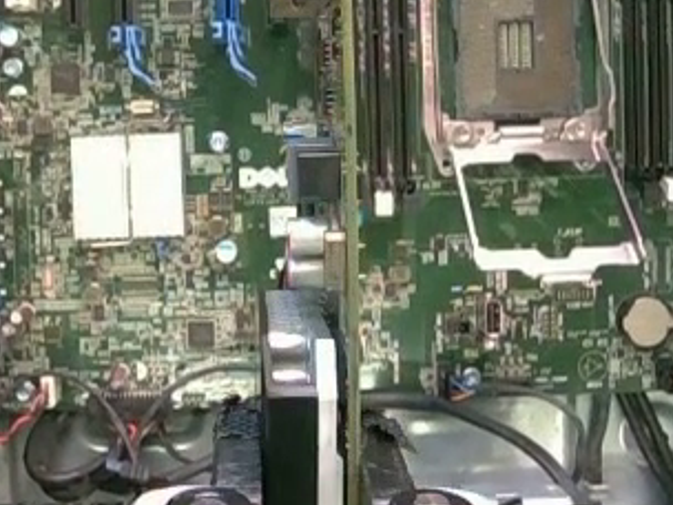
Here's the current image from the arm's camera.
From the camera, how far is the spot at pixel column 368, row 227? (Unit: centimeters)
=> Close to 35.8cm.
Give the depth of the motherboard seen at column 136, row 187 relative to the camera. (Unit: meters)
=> Roughly 0.342m from the viewpoint.
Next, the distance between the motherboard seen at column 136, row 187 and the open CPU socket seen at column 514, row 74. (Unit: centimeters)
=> They're about 15.9cm apart.
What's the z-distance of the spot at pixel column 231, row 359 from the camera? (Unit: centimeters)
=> 36.0cm, roughly.
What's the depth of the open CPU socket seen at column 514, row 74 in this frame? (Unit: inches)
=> I'd estimate 13.9in.
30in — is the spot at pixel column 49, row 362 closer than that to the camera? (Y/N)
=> Y
